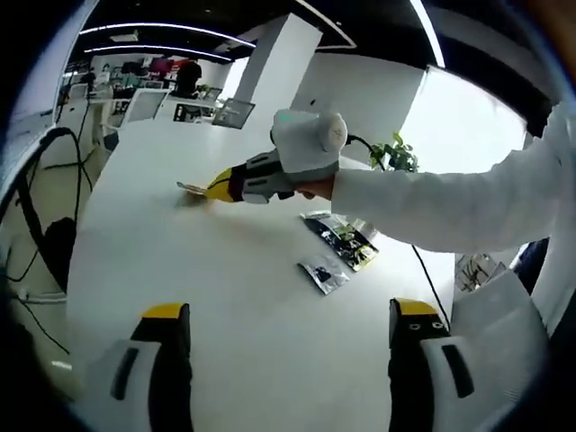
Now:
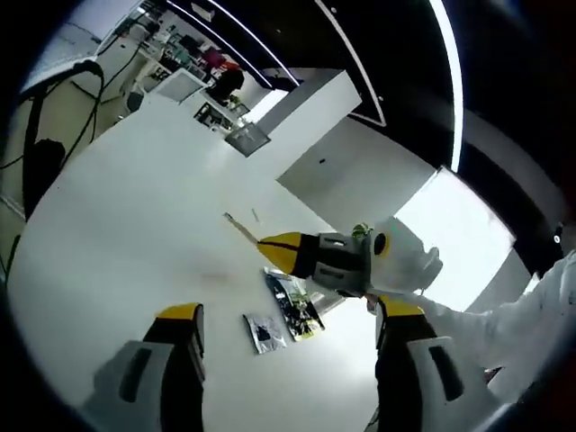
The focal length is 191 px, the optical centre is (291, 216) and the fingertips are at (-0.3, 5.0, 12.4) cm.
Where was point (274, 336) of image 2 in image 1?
[334, 273]
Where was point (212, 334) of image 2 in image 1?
[273, 292]
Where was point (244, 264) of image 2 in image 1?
[280, 218]
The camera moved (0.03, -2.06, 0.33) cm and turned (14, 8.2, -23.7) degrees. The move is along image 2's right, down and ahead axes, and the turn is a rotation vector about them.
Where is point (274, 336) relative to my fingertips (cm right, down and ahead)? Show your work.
Match in image 1: (334, 273)
Lens distortion: too large to triangulate
Estimated depth ≈ 24.5 cm
Right of the camera ≈ -2.6 cm
Down from the camera ≈ 18.0 cm
From the fingertips = (right, down, depth) − fingertips = (-2.6, 18.0, 24.5) − (-0.3, 5.0, 12.4) = (-2.3, 13.0, 12.1) cm
Between the fingers? no
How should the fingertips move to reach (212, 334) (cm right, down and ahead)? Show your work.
Match in image 1: (273, 292)
Lens distortion: too large to triangulate
Estimated depth ≈ 17.6 cm
Right of the camera ≈ -9.1 cm
Down from the camera ≈ 13.6 cm
From the fingertips = (right, down, depth) − fingertips = (-9.1, 13.6, 17.6) − (-0.3, 5.0, 12.4) = (-8.8, 8.6, 5.2) cm
Between the fingers? no
